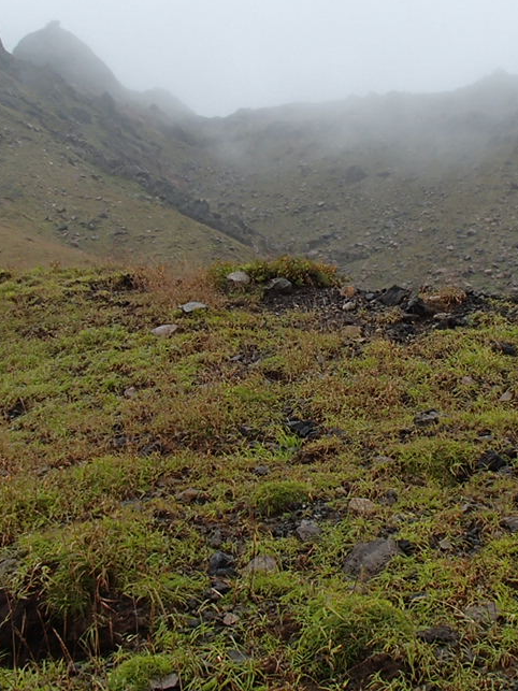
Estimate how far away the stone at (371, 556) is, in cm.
475.4
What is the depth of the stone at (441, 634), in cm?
395.5
